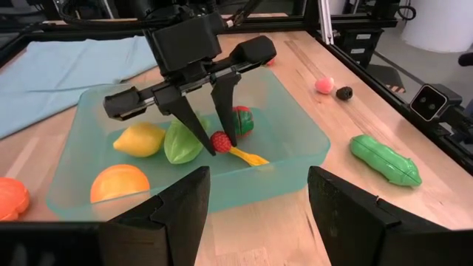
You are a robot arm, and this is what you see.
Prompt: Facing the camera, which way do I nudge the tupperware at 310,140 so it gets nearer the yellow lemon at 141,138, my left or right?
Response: right

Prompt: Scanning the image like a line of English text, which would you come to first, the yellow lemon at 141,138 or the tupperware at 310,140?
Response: the yellow lemon

